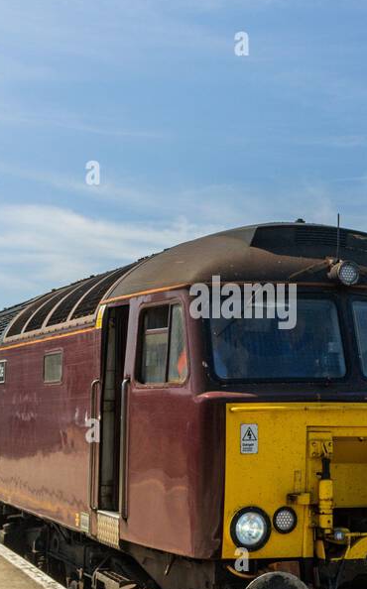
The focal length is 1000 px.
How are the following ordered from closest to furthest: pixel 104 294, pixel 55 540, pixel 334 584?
pixel 334 584 → pixel 104 294 → pixel 55 540

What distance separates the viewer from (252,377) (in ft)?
23.6

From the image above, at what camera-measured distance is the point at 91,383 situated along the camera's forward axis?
9.22 metres

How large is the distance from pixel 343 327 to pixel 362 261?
0.85 metres

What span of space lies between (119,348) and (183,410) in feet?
5.99

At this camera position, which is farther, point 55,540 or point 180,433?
point 55,540

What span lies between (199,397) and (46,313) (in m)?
5.14

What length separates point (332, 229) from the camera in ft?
27.1

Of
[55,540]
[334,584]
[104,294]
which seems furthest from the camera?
[55,540]

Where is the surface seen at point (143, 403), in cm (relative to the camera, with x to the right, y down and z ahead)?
(-32, 87, 797)

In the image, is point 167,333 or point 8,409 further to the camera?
point 8,409

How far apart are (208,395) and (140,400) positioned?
116 cm

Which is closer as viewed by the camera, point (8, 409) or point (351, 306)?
point (351, 306)

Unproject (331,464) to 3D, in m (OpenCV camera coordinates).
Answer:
(1.08, 1.24, 7.22)

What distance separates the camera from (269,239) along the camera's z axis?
8025 mm

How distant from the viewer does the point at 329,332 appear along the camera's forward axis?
7552 mm

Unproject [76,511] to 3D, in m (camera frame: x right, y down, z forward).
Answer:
(-1.02, 2.08, 9.62)

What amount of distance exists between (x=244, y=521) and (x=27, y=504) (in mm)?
5513

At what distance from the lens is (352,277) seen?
302 inches

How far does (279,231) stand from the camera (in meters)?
8.09

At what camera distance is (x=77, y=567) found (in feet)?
34.6

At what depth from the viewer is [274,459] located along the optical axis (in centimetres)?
695

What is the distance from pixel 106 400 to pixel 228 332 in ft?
6.64
